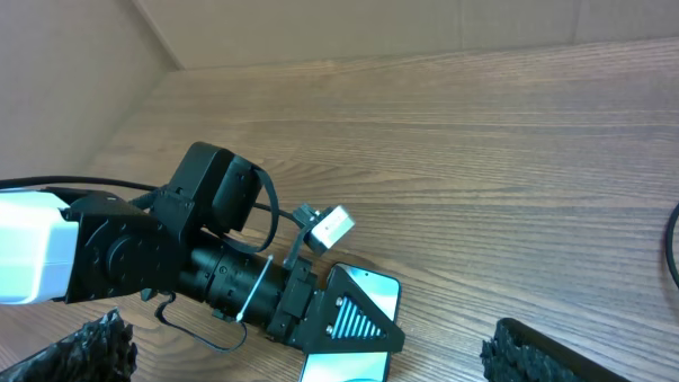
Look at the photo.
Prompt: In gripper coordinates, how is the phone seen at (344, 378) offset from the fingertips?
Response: 0.025 meters to the right; 0.222 meters down; 0.171 meters forward

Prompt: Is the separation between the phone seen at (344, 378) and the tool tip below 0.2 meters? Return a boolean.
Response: false

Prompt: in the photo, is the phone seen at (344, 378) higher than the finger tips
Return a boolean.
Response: false

